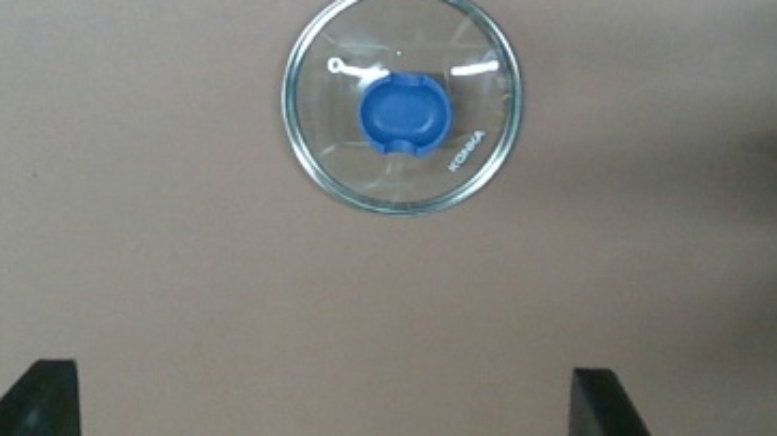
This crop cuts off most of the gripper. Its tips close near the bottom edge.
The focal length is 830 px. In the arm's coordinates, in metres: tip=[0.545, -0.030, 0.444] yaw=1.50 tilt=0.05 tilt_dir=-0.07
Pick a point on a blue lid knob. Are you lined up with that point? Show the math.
Blue lid knob: pixel (406, 108)
Where the gripper would land: (362, 113)
Gap right in the image ≈ 0.029 m
Gap up in the image ≈ 0.003 m
Image right, in the arm's axes = (cos(yaw), sin(yaw)) = (cos(1.50), sin(1.50)) = (0.071, 0.997)
Image up, in the arm's axes = (-sin(yaw), cos(yaw)) = (-0.997, 0.071)
Move = gap right × image right + gap up × image up = 0.029 × (0.071, 0.997) + 0.003 × (-0.997, 0.071) = (-0.001, 0.029) m
Target = tip + move = (0.545, -0.030) + (-0.001, 0.029) = (0.544, -0.001) m
Length of the move = √((-0.001)² + 0.029²) = 0.029 m
Lined up (within 0.02 m)? 0.029 ≥ 0.02, so no
